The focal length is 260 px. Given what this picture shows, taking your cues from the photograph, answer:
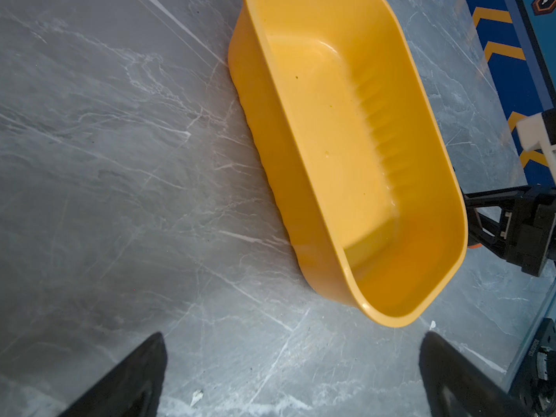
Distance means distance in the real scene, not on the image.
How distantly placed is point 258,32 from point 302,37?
123 millimetres

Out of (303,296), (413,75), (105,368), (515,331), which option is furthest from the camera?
(515,331)

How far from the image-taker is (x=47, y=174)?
0.484 ft

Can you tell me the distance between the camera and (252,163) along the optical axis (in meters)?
0.206

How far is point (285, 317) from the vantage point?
196 mm

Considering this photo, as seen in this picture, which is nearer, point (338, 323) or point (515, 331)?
point (338, 323)

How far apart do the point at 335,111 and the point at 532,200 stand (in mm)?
215

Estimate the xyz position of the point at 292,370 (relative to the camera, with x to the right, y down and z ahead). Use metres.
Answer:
(0.011, 0.108, 0.191)

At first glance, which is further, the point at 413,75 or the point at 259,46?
the point at 413,75

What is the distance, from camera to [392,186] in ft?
0.899

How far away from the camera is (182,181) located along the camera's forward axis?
0.587 ft

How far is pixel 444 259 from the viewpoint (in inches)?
8.51

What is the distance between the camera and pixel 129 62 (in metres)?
0.176

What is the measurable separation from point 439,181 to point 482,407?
8.43 inches

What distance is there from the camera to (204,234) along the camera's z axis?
0.179m

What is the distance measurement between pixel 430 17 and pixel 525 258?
40.0 centimetres

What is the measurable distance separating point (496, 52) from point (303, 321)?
76.5 cm

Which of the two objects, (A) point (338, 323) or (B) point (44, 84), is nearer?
(B) point (44, 84)

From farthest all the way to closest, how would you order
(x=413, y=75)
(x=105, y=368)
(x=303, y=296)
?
(x=413, y=75), (x=303, y=296), (x=105, y=368)

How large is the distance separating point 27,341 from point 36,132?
3.83 inches

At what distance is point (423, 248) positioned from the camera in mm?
243

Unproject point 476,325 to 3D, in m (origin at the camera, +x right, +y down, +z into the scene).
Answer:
(0.252, 0.138, 0.317)

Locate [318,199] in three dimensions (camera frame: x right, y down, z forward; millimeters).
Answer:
(23, -5, 147)
